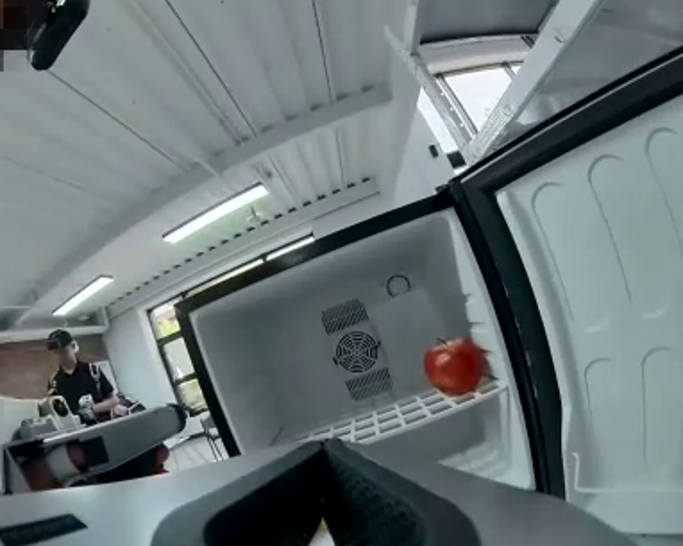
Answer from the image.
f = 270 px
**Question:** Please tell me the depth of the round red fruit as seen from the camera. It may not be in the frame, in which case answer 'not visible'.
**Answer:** 32.5 cm

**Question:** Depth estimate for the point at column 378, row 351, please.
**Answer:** 50.5 cm

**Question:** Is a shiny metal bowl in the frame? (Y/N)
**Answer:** N

